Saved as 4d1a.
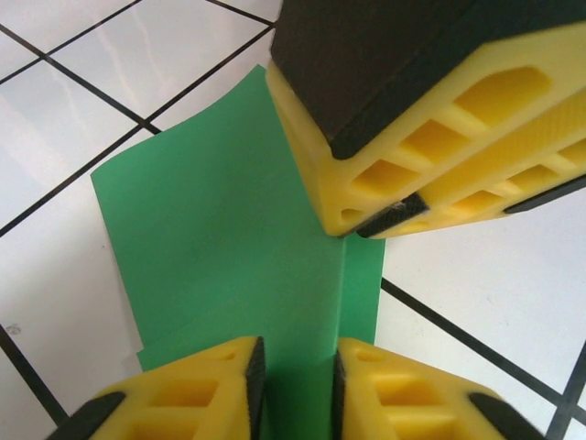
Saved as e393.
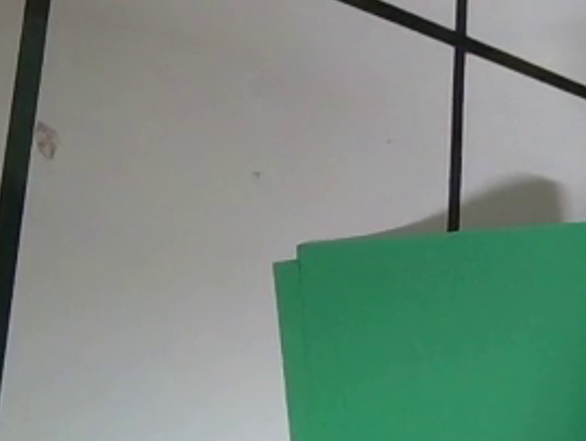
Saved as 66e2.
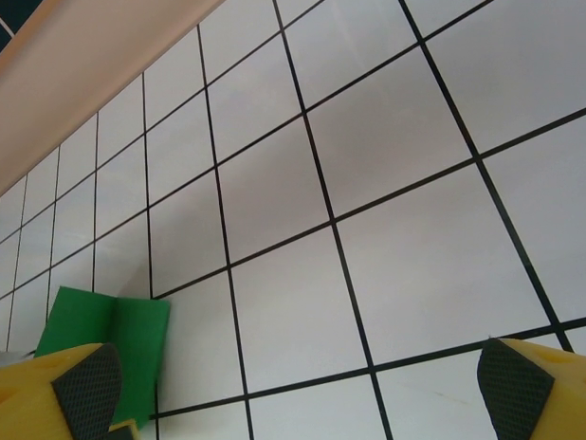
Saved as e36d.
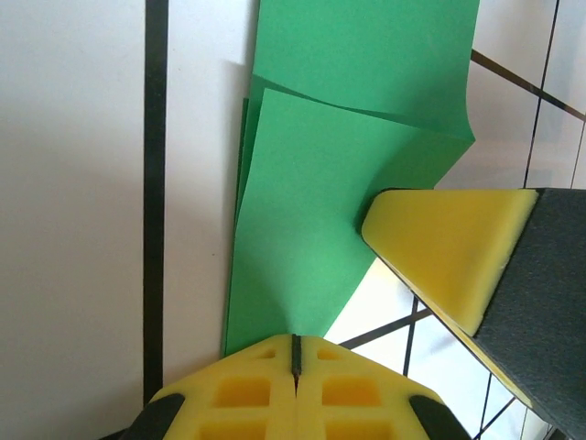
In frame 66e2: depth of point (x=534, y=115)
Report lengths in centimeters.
21.1 cm
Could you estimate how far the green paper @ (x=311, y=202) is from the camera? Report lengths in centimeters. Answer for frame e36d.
9.2 cm
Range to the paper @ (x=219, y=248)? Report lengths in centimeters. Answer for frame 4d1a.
13.7 cm
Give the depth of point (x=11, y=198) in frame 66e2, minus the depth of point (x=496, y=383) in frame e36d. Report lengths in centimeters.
39.3 cm
